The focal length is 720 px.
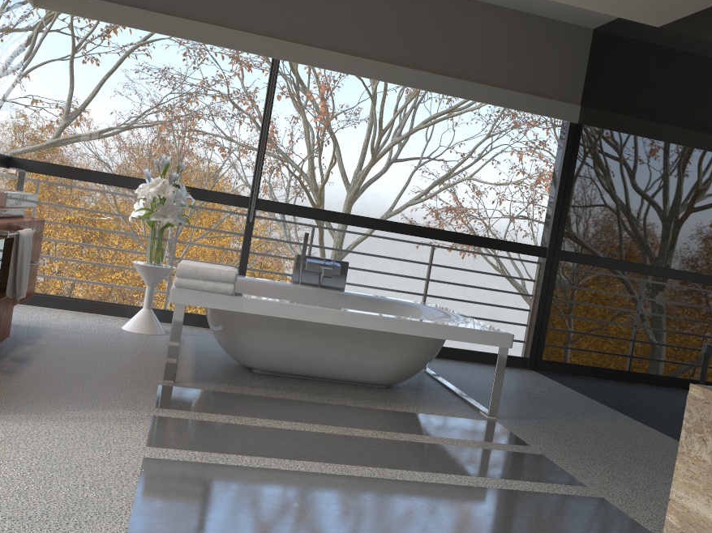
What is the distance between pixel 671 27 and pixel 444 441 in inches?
138

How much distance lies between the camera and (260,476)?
2639mm

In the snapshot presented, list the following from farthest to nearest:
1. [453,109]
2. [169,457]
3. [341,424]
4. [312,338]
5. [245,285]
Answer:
[453,109] → [245,285] → [312,338] → [341,424] → [169,457]

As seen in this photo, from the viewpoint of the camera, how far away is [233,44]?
551 centimetres

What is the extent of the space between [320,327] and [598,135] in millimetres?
3097

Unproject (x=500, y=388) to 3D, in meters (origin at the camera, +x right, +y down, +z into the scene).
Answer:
(0.84, 0.71, 4.19)

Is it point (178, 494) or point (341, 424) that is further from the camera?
point (341, 424)

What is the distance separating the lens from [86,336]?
461cm

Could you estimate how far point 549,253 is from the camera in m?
6.25

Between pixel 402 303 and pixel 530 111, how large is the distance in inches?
84.6

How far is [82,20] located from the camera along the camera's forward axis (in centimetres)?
758

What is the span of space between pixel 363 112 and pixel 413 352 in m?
4.02

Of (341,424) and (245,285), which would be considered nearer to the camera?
(341,424)

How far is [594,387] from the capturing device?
537cm

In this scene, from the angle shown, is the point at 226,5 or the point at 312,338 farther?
the point at 226,5

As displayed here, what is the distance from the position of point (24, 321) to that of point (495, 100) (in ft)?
13.1

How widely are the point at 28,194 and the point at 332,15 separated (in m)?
2.77

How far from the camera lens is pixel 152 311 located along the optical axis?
514 centimetres

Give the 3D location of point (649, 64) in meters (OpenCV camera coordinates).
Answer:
(2.16, -1.49, 5.29)

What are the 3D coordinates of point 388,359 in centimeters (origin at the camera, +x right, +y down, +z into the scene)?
(19, 56, 432)

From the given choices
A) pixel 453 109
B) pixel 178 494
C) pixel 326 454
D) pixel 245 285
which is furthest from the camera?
pixel 453 109

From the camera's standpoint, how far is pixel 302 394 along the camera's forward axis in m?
4.02

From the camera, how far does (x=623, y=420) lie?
4768mm
